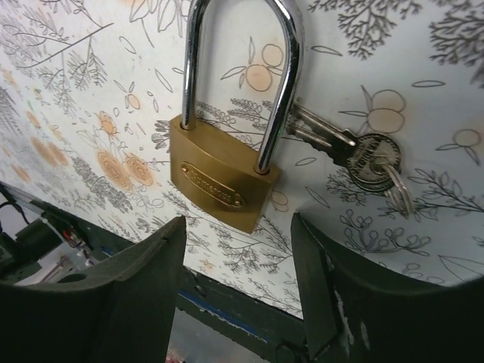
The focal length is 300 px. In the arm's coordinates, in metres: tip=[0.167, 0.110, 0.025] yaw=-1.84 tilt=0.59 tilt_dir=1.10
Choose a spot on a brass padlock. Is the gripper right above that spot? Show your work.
Brass padlock: pixel (228, 178)
Where the gripper would land: (243, 218)
Offset right in the image ≈ -0.006 m
Offset up in the image ≈ 0.026 m
Image right, in the arm's axes = (cos(yaw), sin(yaw)) = (cos(-1.84), sin(-1.84)) = (-0.266, -0.964)
Image up, in the arm's axes = (-sin(yaw), cos(yaw)) = (0.964, -0.266)
Move = offset right * image right + offset up * image up = -0.006 * (-0.266, -0.964) + 0.026 * (0.964, -0.266) = (0.027, -0.001) m
Target = tip + move = (0.167, 0.110) + (0.027, -0.001) = (0.194, 0.109) m
Length of the move = sqrt(0.027^2 + (-0.001)^2) = 0.027 m
Lined up (within 0.02 m)? 0.027 >= 0.02, so no
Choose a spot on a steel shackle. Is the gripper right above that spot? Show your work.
Steel shackle: pixel (290, 17)
Where the gripper would land: (243, 218)
Offset right in the image ≈ 0.013 m
Offset up in the image ≈ 0.094 m
Image right, in the arm's axes = (cos(yaw), sin(yaw)) = (cos(-1.84), sin(-1.84)) = (-0.266, -0.964)
Image up, in the arm's axes = (-sin(yaw), cos(yaw)) = (0.964, -0.266)
Move = offset right * image right + offset up * image up = 0.013 * (-0.266, -0.964) + 0.094 * (0.964, -0.266) = (0.087, -0.038) m
Target = tip + move = (0.167, 0.110) + (0.087, -0.038) = (0.254, 0.072) m
Length of the move = sqrt(0.087^2 + (-0.038)^2) = 0.095 m
Lined up (within 0.02 m)? 0.095 >= 0.02, so no
